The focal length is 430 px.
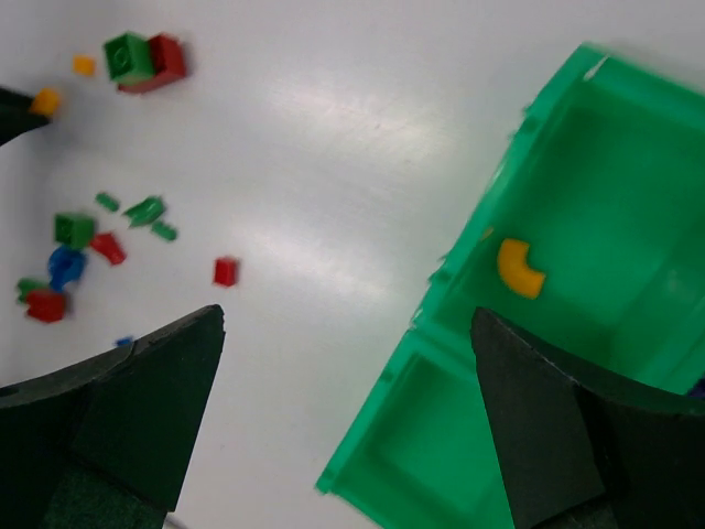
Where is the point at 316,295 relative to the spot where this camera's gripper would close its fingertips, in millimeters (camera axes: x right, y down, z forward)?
(-32, 10, 215)

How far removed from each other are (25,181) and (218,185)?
0.272m

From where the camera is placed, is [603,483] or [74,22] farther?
[74,22]

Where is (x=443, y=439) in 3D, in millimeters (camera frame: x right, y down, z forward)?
(65, 140, 340)

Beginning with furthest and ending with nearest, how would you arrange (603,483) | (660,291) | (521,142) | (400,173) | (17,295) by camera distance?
1. (17,295)
2. (400,173)
3. (660,291)
4. (521,142)
5. (603,483)

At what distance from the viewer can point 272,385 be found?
397 millimetres

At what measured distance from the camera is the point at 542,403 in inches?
3.56

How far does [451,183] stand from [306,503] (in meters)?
0.322

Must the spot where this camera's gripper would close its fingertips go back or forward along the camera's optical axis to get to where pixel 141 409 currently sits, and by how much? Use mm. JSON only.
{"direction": "back", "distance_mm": 54}

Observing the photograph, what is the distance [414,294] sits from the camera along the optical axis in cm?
33.1

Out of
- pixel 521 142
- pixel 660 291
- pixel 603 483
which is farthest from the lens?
pixel 660 291

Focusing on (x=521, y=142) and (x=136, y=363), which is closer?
(x=136, y=363)

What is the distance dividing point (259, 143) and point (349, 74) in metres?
0.095

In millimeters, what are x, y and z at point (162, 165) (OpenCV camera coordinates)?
(-186, -90, 403)

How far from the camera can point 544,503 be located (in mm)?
89

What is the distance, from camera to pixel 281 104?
0.346 m

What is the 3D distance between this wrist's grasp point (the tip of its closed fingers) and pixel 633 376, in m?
0.161

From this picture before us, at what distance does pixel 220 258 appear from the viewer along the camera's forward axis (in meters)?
0.386

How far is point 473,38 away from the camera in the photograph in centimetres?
28.5

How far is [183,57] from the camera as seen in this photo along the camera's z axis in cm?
37.4

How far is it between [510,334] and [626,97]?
18.2cm

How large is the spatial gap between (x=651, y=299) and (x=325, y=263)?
22.7cm

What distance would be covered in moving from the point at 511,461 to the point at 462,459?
0.836 feet

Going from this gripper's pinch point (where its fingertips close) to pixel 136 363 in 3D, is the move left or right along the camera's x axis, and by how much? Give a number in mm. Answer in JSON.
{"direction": "left", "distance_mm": 44}

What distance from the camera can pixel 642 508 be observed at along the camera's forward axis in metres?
0.062

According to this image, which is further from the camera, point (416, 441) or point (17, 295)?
point (17, 295)

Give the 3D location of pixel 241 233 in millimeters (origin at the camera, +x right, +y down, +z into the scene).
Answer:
(-105, -26, 382)
